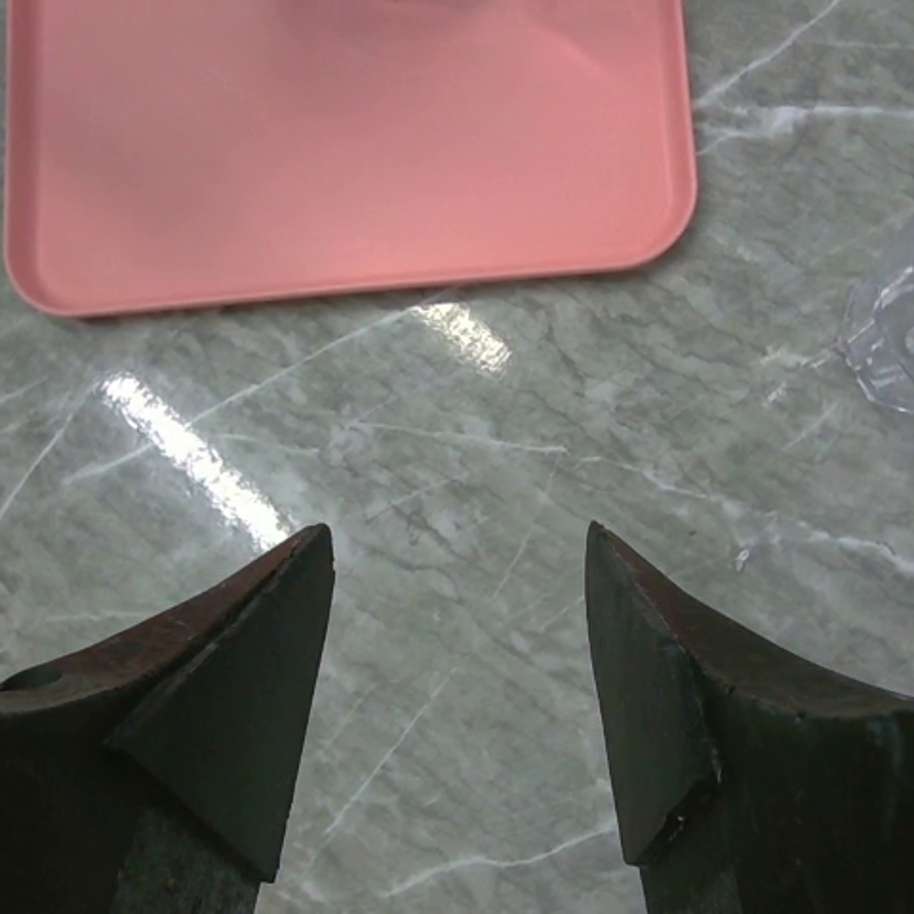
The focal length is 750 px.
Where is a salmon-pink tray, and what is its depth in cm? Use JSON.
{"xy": [227, 151], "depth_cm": 34.0}
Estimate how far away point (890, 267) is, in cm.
30.6
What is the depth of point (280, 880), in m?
0.31
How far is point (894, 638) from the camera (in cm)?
29.3
